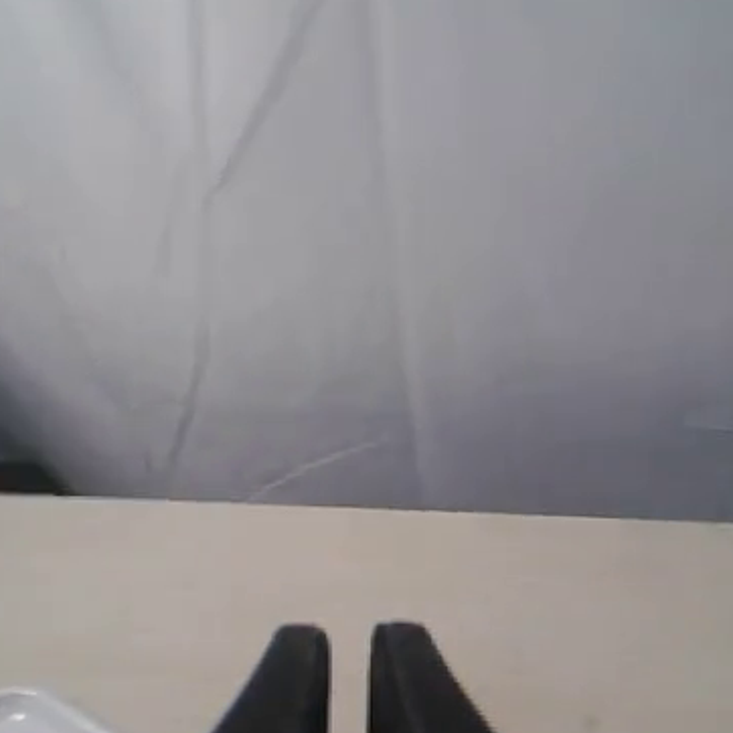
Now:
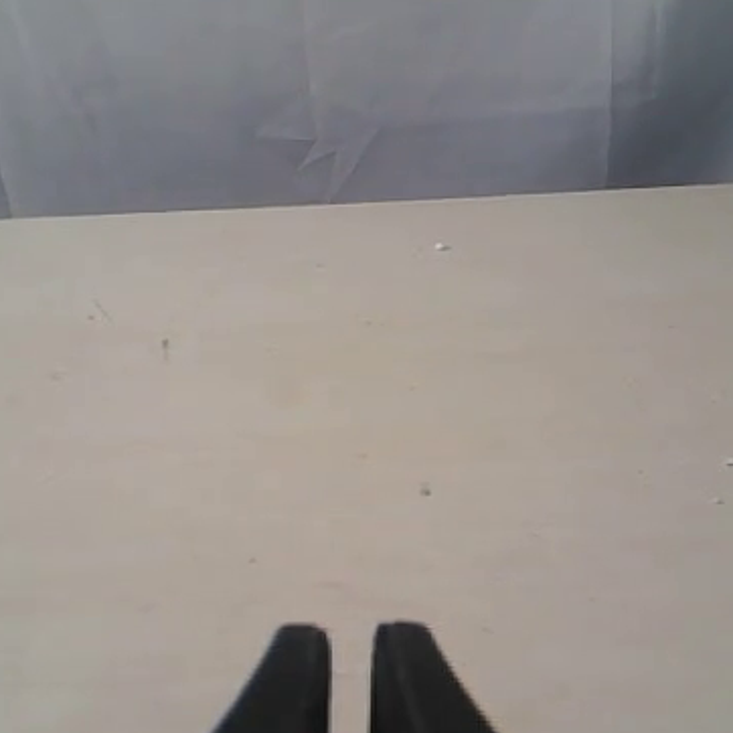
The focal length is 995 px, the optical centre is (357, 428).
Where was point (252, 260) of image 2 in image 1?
[686, 605]
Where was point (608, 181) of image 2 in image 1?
out of view
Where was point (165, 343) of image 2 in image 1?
[604, 722]
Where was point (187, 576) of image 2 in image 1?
out of view
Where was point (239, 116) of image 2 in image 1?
[661, 405]
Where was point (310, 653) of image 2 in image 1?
on the gripper
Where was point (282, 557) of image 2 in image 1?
out of view
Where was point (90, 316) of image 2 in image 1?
[523, 670]
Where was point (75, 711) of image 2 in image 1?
out of view
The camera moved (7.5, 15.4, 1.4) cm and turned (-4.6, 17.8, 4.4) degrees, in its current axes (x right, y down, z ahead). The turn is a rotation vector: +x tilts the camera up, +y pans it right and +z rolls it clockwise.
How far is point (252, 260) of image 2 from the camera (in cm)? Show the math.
Same point in image 1: (686, 605)
Lens distortion: small
Corrected for the turn = (686, 605) rotated by (4.6, -17.8, -4.4) degrees = (373, 503)
Disparity in y = 503 - 260 = 243 px
Pixels from centre = 503 - 428 = 75 px
Depth = (focal length * move down - pixels from centre * move ahead) / disparity = (995 * 15.4 - 75 * 1.4) / 243 = (15323 - 105) / 243 = 15218 / 243 = 62.6 cm
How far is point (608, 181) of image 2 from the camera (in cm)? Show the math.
Same point in image 1: out of view, so can't triangulate
Estimated depth ≈ 80.5 cm
